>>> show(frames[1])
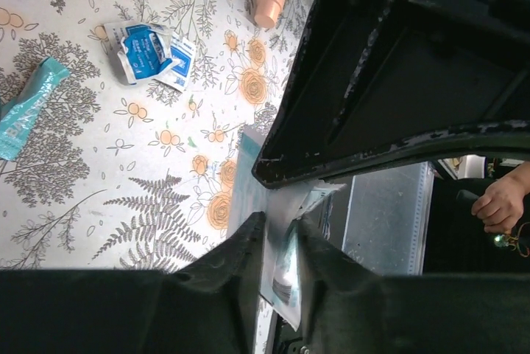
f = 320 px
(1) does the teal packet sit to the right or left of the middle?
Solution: left
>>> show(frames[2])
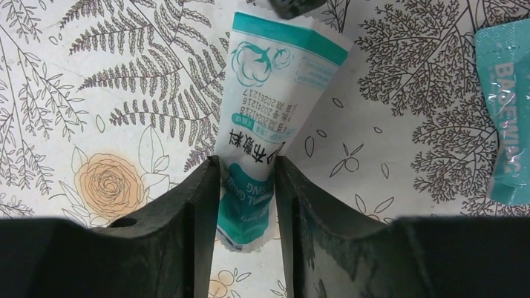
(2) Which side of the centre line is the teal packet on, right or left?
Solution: right
